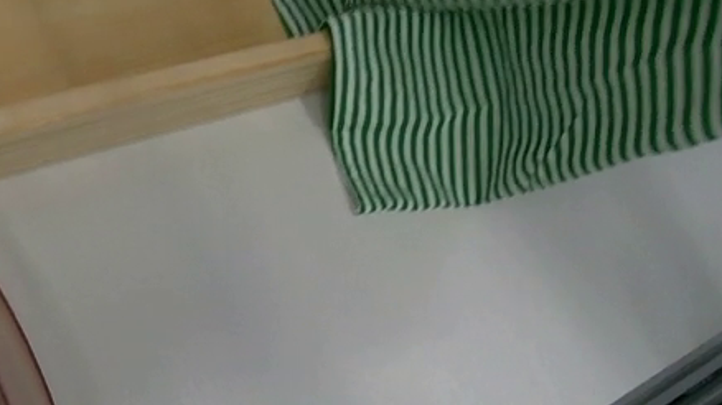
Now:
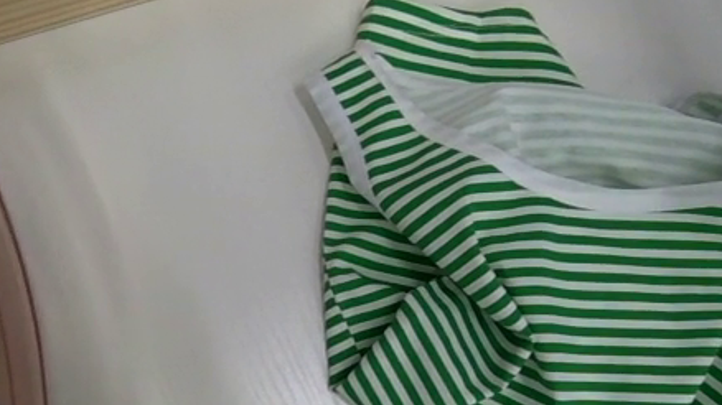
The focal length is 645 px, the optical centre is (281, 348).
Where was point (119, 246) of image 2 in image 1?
[91, 367]
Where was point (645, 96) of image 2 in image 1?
[510, 224]
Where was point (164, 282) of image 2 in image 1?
[134, 398]
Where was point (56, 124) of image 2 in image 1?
[27, 258]
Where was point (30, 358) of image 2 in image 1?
out of view
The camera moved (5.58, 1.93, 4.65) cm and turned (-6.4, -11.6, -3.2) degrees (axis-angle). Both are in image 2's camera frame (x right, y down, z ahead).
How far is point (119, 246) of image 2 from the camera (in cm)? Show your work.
Match in image 1: (91, 367)
Lens distortion: small
With the camera's turn undone = (91, 367) rotated by (6.4, 11.6, 3.2) degrees = (228, 289)
Parallax in x = 228 - 119 = 109 px
Pixels from centre = 228 - 281 = -53 px
Depth = (focal length × move right - pixels from centre × move ahead) / parallax = (645 × 5.58 - (-53) × 4.65) / 109 = (3599.1 - (-246.45)) / 109 = 3845.55 / 109 = 35.3 cm
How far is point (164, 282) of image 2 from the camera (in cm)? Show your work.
Match in image 1: (134, 398)
Lens distortion: small
With the camera's turn undone = (134, 398) rotated by (6.4, 11.6, 3.2) degrees = (267, 321)
Parallax in x = 267 - 164 = 103 px
Pixels from centre = 267 - 281 = -14 px
Depth = (focal length × move right - pixels from centre × move ahead) / parallax = (645 × 5.58 - (-14) × 4.65) / 103 = (3599.1 - (-65.1)) / 103 = 3664.2 / 103 = 35.6 cm
